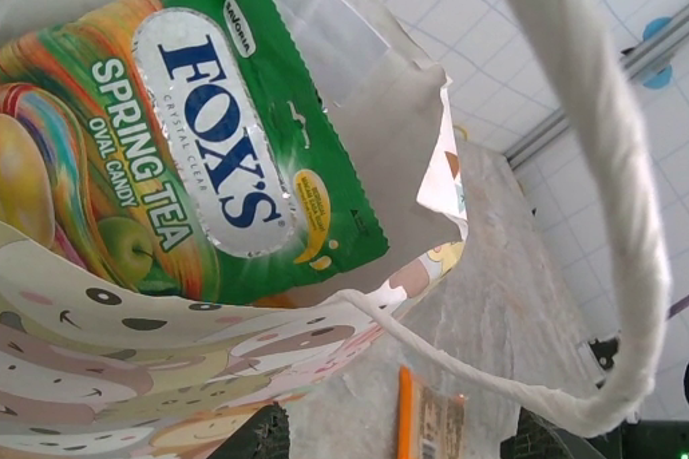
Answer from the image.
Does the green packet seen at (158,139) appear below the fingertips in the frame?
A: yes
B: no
B
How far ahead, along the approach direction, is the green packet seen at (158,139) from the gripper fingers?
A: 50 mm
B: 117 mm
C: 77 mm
B
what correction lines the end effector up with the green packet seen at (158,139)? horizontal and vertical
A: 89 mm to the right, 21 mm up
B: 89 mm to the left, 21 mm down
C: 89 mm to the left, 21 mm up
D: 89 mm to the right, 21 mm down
C
